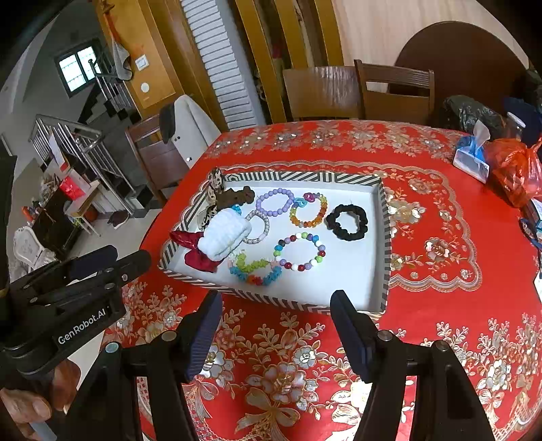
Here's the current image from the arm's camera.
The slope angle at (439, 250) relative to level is 0°.
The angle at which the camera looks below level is 46°.
